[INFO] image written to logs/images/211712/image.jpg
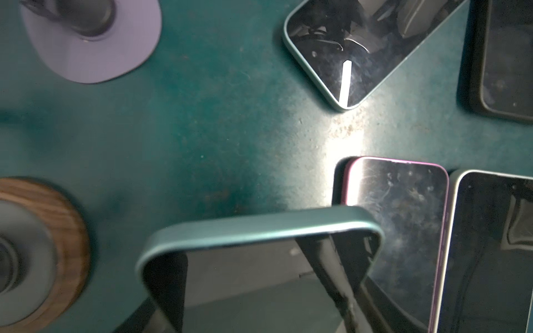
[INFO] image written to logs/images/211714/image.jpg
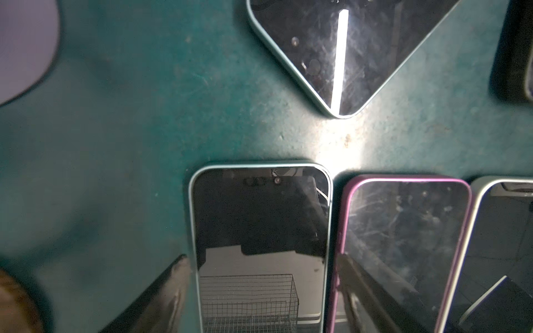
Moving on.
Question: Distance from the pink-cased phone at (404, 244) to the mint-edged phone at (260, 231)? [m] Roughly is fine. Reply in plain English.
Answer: As the crow flies, the mint-edged phone at (260, 231) to the pink-cased phone at (404, 244) is 0.09 m.

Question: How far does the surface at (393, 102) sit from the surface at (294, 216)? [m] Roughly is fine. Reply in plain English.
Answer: Straight-line distance, the surface at (294, 216) to the surface at (393, 102): 0.08 m.

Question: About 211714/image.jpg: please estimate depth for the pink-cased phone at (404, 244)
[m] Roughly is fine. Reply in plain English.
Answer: The distance between the lens and the pink-cased phone at (404, 244) is 0.11 m.

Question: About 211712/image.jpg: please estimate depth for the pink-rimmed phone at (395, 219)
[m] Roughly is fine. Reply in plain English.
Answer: The pink-rimmed phone at (395, 219) appears at a camera distance of 0.13 m.

